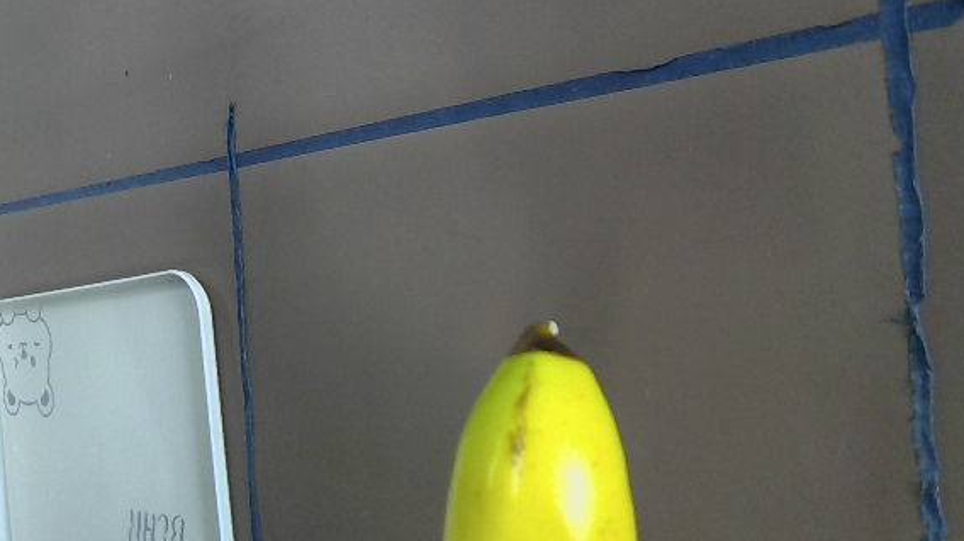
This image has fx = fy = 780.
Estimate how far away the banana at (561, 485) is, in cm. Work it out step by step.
Actual span ~ 3.3 cm
Edge pixels: (450, 485), (628, 485)
Apparent span = 628 - 450 = 178 px
Depth = focal length * actual span / apparent span = 780 * 3.3 / 178 = 14.5 cm
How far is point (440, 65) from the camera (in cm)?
42.5
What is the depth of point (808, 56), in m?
0.311
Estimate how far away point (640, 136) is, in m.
0.355
